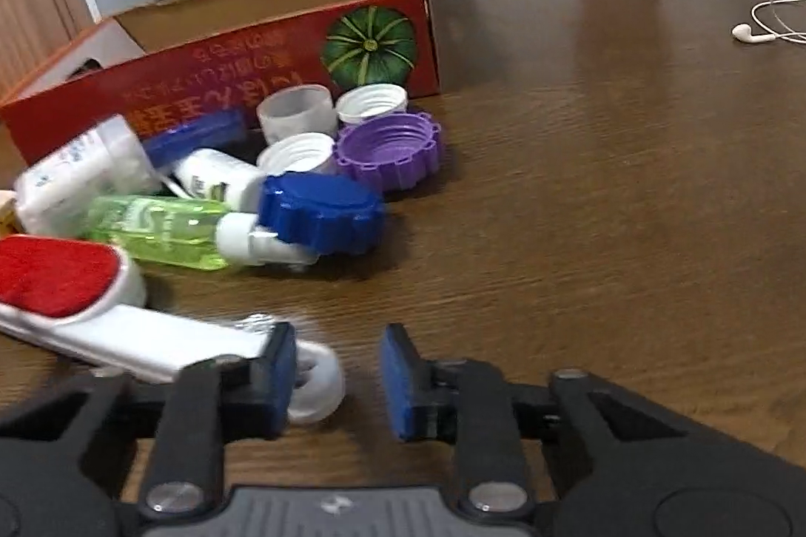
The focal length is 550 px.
Tell me how wide the purple ribbed lid is. A rough figure will do. 0.05 meters
Find the real distance, not the image one, between the brown wooden bench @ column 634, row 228 and the blue ribbed cap @ column 323, row 213. A rough figure will do. 0.13 meters
